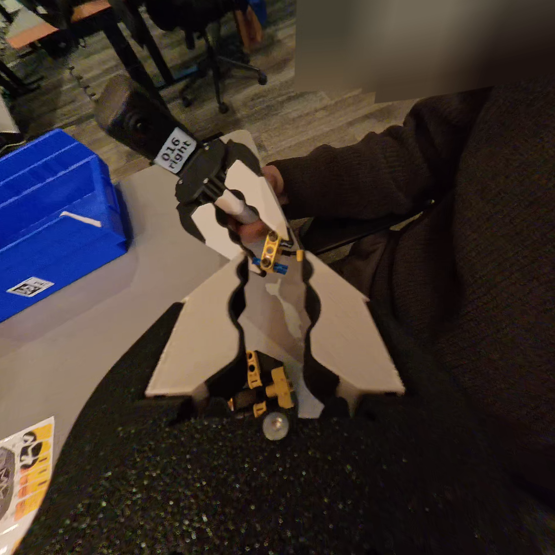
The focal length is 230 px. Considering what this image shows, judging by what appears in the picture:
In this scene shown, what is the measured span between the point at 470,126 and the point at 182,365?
1.183 feet

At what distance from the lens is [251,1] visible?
55.63 inches

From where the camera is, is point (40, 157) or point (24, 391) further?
point (40, 157)

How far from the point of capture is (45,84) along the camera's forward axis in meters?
2.668

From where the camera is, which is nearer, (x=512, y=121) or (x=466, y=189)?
(x=512, y=121)

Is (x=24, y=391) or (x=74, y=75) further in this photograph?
(x=74, y=75)

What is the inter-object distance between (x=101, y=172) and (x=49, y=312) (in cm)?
23.9

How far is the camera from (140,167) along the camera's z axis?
1.649 meters

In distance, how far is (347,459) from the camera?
4.7 centimetres

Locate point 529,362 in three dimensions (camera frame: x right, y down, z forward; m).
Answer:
(0.194, 0.066, 0.179)

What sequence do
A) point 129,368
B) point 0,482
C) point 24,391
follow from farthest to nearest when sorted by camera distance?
1. point 24,391
2. point 0,482
3. point 129,368

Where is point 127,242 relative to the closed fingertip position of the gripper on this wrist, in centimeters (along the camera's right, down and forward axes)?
(-24.4, -4.3, 22.7)

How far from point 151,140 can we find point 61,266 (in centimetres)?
25.5

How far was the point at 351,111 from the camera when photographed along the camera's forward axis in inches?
58.46

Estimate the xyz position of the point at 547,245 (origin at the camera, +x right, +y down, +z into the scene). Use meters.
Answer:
(0.188, -0.022, 0.162)

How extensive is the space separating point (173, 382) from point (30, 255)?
365 millimetres

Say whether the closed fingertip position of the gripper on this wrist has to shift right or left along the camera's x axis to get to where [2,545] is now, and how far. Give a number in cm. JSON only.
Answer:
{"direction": "left", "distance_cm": 28.2}

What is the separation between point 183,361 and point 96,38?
473.3 centimetres

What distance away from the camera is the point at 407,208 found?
1.189 feet

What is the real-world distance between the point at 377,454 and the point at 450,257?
0.265 m

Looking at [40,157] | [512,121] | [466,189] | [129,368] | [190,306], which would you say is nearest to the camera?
[129,368]

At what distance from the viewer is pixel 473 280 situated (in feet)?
0.696

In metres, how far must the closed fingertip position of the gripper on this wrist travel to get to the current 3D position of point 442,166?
0.293

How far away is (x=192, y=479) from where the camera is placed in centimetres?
4.4

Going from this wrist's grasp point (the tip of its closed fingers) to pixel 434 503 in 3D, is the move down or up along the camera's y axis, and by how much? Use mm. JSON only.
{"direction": "down", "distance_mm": 55}

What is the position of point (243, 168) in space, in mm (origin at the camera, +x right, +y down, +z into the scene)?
(-30, -96, 204)

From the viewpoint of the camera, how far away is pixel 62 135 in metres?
0.371
